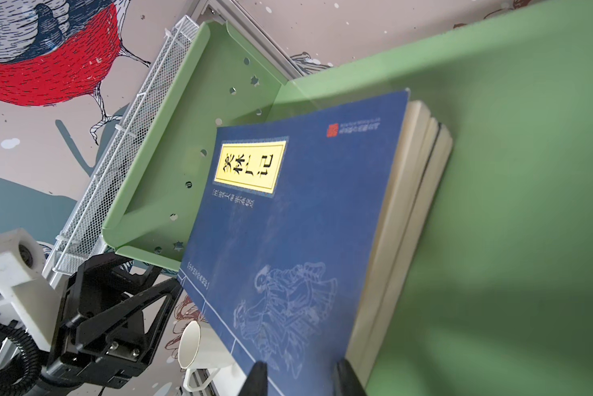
- What does the arm have to do, in the gripper's frame, to bring its fingertips to the yellow label? Use a full sentence.
- Measured from the fingertips in the gripper frame, the yellow label lies 33 mm to the left, 35 mm up and 122 mm forward.
- Say whether the cartoon book is less than 30 mm from the pincer tips.
- no
